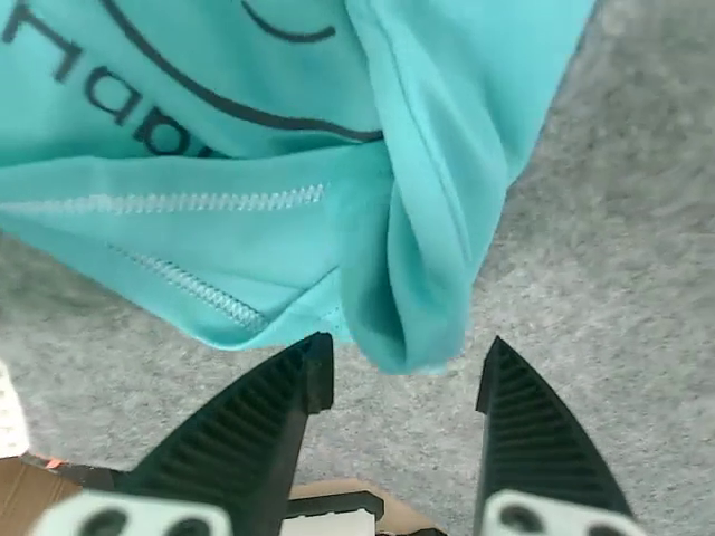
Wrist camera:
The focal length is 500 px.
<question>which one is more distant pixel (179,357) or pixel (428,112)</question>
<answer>pixel (179,357)</answer>
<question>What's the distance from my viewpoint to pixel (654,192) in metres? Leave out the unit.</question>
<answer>0.146</answer>
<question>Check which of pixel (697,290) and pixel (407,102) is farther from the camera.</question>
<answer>pixel (697,290)</answer>
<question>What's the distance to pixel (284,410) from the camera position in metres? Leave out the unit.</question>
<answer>0.104</answer>
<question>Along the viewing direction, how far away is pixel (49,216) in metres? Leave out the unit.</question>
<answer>0.144</answer>
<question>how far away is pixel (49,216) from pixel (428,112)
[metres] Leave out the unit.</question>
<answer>0.110</answer>
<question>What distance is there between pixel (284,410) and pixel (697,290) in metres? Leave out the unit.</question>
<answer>0.144</answer>
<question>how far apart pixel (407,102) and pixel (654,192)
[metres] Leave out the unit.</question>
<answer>0.079</answer>
